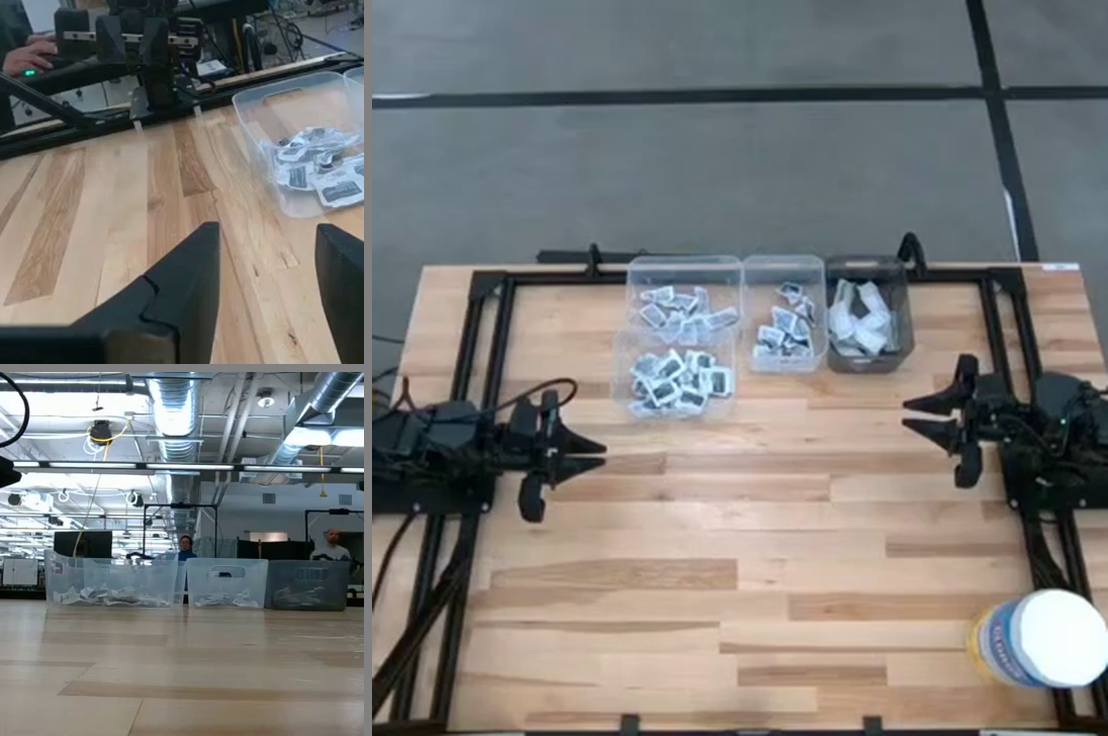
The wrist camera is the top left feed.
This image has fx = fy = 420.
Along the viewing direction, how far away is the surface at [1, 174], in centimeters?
About 65 cm
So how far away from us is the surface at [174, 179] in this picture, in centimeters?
About 51 cm
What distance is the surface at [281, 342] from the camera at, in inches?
About 11 in
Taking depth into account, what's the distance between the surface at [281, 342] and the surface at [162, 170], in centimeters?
About 31 cm
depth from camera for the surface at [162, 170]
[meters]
About 0.54 m
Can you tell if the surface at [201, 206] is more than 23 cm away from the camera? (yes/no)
Yes
